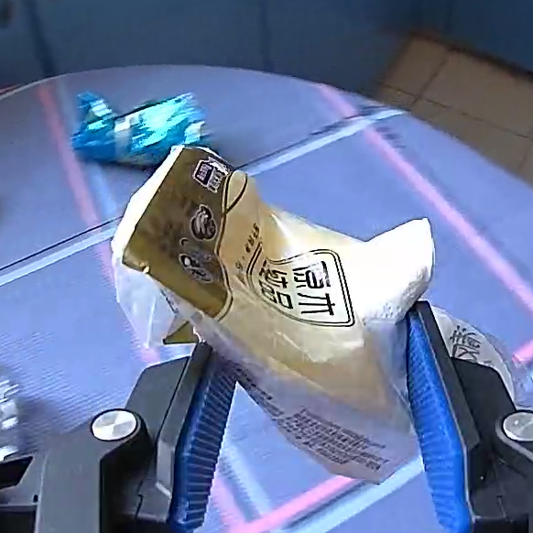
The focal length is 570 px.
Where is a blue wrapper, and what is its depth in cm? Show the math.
Pixel: (135, 139)
Opposite edges: (139, 107), (139, 165)
Span in pixels = 165 - 107 = 58 px
Actual span ~ 3.2 cm
Distance = focal length * actual span / span in pixels = 570 * 3.2 / 58 = 31.4 cm
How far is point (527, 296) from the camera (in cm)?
25.1
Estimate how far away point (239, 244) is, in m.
0.11
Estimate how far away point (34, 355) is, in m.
0.23
